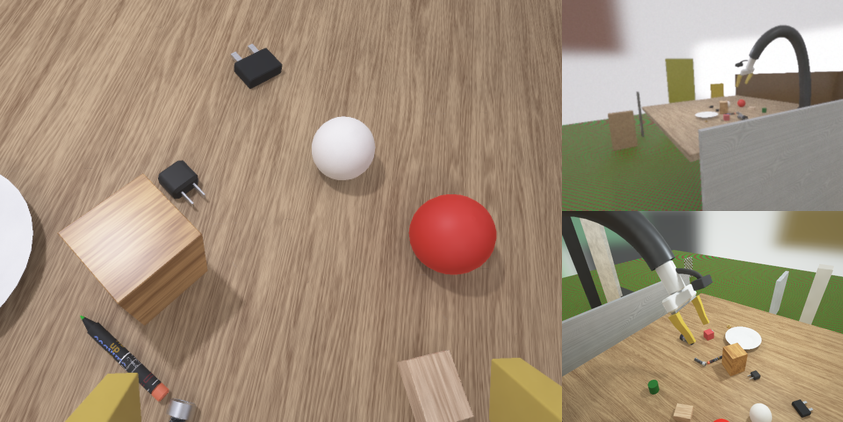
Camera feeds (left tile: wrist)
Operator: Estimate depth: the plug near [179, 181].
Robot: 0.337 m
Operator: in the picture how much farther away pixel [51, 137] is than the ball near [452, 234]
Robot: 0.058 m
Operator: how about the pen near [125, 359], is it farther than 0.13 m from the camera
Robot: Yes
